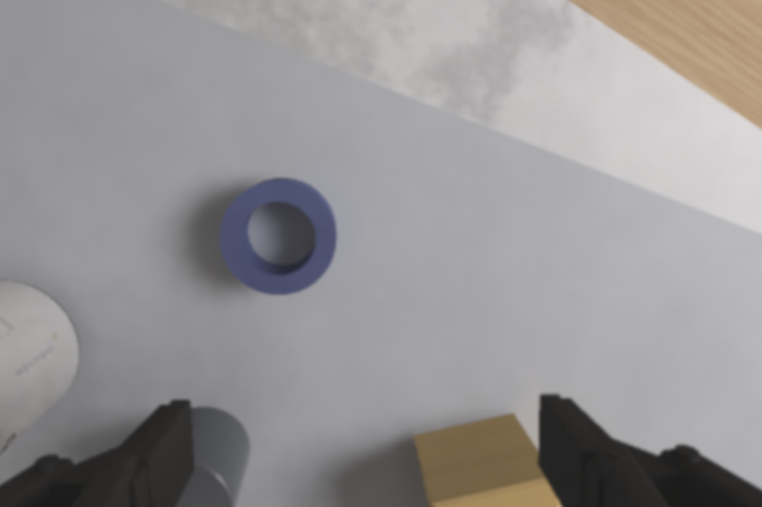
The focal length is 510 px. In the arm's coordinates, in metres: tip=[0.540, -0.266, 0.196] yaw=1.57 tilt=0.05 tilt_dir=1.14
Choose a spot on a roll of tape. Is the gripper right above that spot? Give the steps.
Roll of tape: pixel (261, 268)
Where the gripper would land: (353, 310)
Gap right in the picture ≈ -0.040 m
Gap up in the picture ≈ 0.025 m
Picture right, in the arm's axes = (cos(yaw), sin(yaw)) = (cos(1.57), sin(1.57)) = (0.001, 1.000)
Picture up, in the arm's axes = (-sin(yaw), cos(yaw)) = (-1.000, 0.001)
Move = gap right * picture right + gap up * picture up = -0.040 * (0.001, 1.000) + 0.025 * (-1.000, 0.001) = (-0.025, -0.040) m
Goal = tip + move = (0.540, -0.266) + (-0.025, -0.040) = (0.515, -0.306) m
Distance to move = sqrt((-0.025)^2 + (-0.040)^2) = 0.047 m
Lined up (within 0.02 m)? 0.047 >= 0.02, so no
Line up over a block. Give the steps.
Block: pixel (483, 470)
Where the gripper would land: (353, 310)
Gap right in the picture ≈ 0.052 m
Gap up in the picture ≈ -0.059 m
Picture right, in the arm's axes = (cos(yaw), sin(yaw)) = (cos(1.57), sin(1.57)) = (0.001, 1.000)
Picture up, in the arm's axes = (-sin(yaw), cos(yaw)) = (-1.000, 0.001)
Move = gap right * picture right + gap up * picture up = 0.052 * (0.001, 1.000) + (-0.059) * (-1.000, 0.001) = (0.059, 0.052) m
Goal = tip + move = (0.540, -0.266) + (0.059, 0.052) = (0.599, -0.214) m
Distance to move = sqrt(0.059^2 + 0.052^2) = 0.079 m
Lined up to begin with (within 0.02 m)? 0.079 >= 0.02, so no
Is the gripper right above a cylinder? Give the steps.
Cylinder: pixel (216, 463)
Where the gripper would land: (353, 310)
Gap right in the picture ≈ -0.058 m
Gap up in the picture ≈ -0.050 m
Picture right, in the arm's axes = (cos(yaw), sin(yaw)) = (cos(1.57), sin(1.57)) = (0.001, 1.000)
Picture up, in the arm's axes = (-sin(yaw), cos(yaw)) = (-1.000, 0.001)
Move = gap right * picture right + gap up * picture up = -0.058 * (0.001, 1.000) + (-0.050) * (-1.000, 0.001) = (0.050, -0.058) m
Goal = tip + move = (0.540, -0.266) + (0.050, -0.058) = (0.590, -0.324) m
Distance to move = sqrt(0.050^2 + (-0.058)^2) = 0.077 m
Lined up (within 0.02 m)? 0.077 >= 0.02, so no
